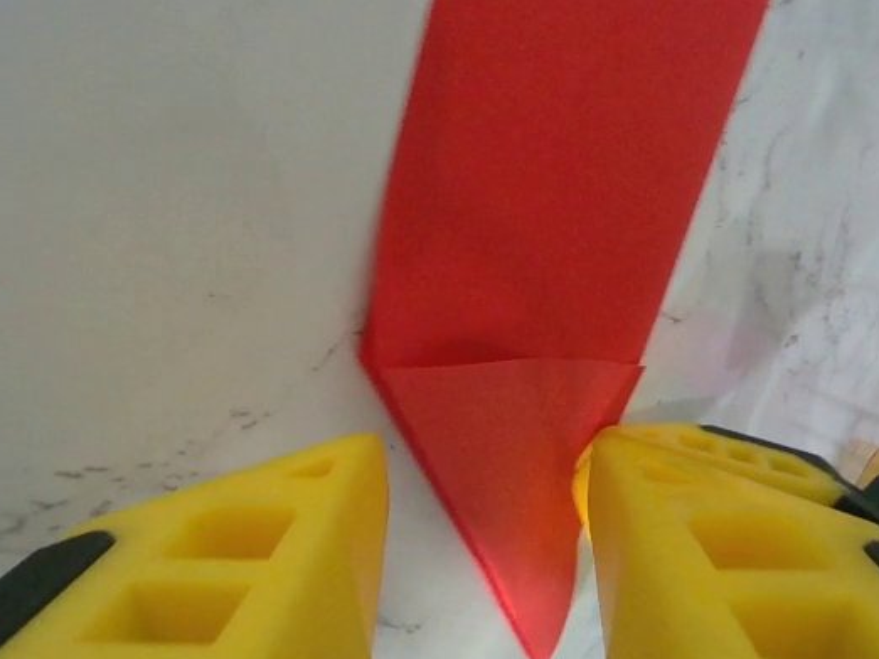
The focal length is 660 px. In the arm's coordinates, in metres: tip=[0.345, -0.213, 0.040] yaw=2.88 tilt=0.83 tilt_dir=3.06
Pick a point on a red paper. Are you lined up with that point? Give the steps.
Red paper: at (598, 10)
Spot straight below the gripper: (365, 392)
Offset right in the picture ≈ 0.059 m
Offset up in the picture ≈ 0.060 m
Picture right, in the arm's axes = (cos(yaw), sin(yaw)) = (cos(2.88), sin(2.88)) = (-0.966, 0.259)
Picture up, in the arm's axes = (-sin(yaw), cos(yaw)) = (-0.259, -0.966)
Move = offset right × picture right + offset up × picture up = 0.059 × (-0.966, 0.259) + 0.060 × (-0.259, -0.966) = (-0.073, -0.043) m
New position = tip + move = (0.345, -0.213) + (-0.073, -0.043) = (0.272, -0.256) m
Length of the move = √((-0.073)² + (-0.043)²) = 0.085 m
Lined up (within 0.02 m)? 0.085 ≥ 0.02, so no
